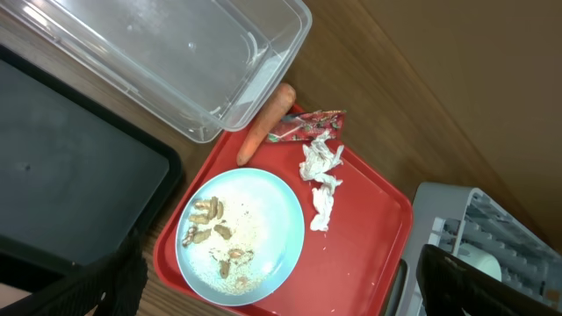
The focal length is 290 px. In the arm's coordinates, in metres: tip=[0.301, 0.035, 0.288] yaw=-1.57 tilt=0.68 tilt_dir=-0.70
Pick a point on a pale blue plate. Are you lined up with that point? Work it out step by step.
Pale blue plate: pixel (256, 183)
Where the gripper would land if lowered vertically: (171, 195)
Error right in the image ≈ 0.114 m
Error up in the image ≈ 0.015 m
Image right, in the arm's axes = (cos(yaw), sin(yaw)) = (cos(-1.57), sin(-1.57)) = (0.001, -1.000)
Image up, in the arm's axes = (-sin(yaw), cos(yaw)) = (1.000, 0.001)
Move = error right × image right + error up × image up = 0.114 × (0.001, -1.000) + 0.015 × (1.000, 0.001) = (0.015, -0.114) m
Goal = tip + move = (0.301, 0.035) + (0.015, -0.114) = (0.316, -0.079) m
Length of the move = √(0.015² + (-0.114)²) = 0.115 m
Lined up (within 0.02 m)? 0.115 ≥ 0.02, so no
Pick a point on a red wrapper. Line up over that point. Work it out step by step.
Red wrapper: pixel (299, 126)
Where the gripper would land if lowered vertically: (171, 195)
Error right in the image ≈ 0.180 m
Error up in the image ≈ 0.100 m
Image right, in the arm's axes = (cos(yaw), sin(yaw)) = (cos(-1.57), sin(-1.57)) = (0.001, -1.000)
Image up, in the arm's axes = (-sin(yaw), cos(yaw)) = (1.000, 0.001)
Move = error right × image right + error up × image up = 0.180 × (0.001, -1.000) + 0.100 × (1.000, 0.001) = (0.100, -0.180) m
Goal = tip + move = (0.301, 0.035) + (0.100, -0.180) = (0.401, -0.145) m
Length of the move = √(0.100² + (-0.180)²) = 0.206 m
Lined up before the move (within 0.02 m)? 0.206 ≥ 0.02, so no
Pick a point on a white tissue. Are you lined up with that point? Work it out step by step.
White tissue: pixel (320, 161)
Where the gripper would land if lowered vertically: (171, 195)
Error right in the image ≈ 0.218 m
Error up in the image ≈ 0.048 m
Image right, in the arm's axes = (cos(yaw), sin(yaw)) = (cos(-1.57), sin(-1.57)) = (0.001, -1.000)
Image up, in the arm's axes = (-sin(yaw), cos(yaw)) = (1.000, 0.001)
Move = error right × image right + error up × image up = 0.218 × (0.001, -1.000) + 0.048 × (1.000, 0.001) = (0.048, -0.218) m
Goal = tip + move = (0.301, 0.035) + (0.048, -0.218) = (0.349, -0.183) m
Length of the move = √(0.048² + (-0.218)²) = 0.223 m
Lined up (within 0.02 m)? 0.223 ≥ 0.02, so no
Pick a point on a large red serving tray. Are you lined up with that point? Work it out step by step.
Large red serving tray: pixel (336, 284)
Where the gripper would land if lowered vertically: (171, 195)
Error right in the image ≈ 0.268 m
Error up in the image ≈ -0.159 m
Image right, in the arm's axes = (cos(yaw), sin(yaw)) = (cos(-1.57), sin(-1.57)) = (0.001, -1.000)
Image up, in the arm's axes = (-sin(yaw), cos(yaw)) = (1.000, 0.001)
Move = error right × image right + error up × image up = 0.268 × (0.001, -1.000) + (-0.159) × (1.000, 0.001) = (-0.159, -0.268) m
Goal = tip + move = (0.301, 0.035) + (-0.159, -0.268) = (0.142, -0.233) m
Length of the move = √((-0.159)² + (-0.268)²) = 0.312 m
Lined up (within 0.02 m)? 0.312 ≥ 0.02, so no
